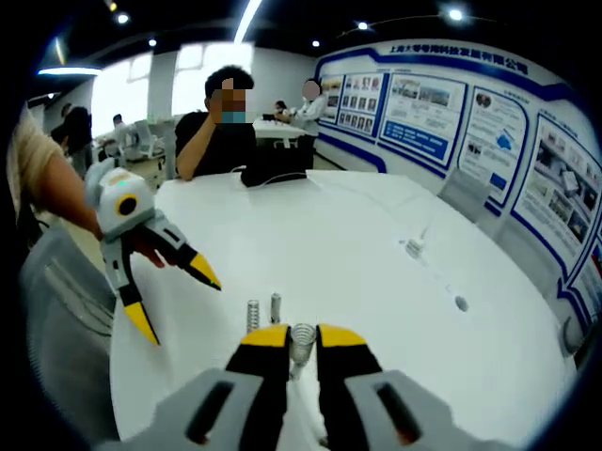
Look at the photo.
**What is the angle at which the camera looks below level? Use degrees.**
33

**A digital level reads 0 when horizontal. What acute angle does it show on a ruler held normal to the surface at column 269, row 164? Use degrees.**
13

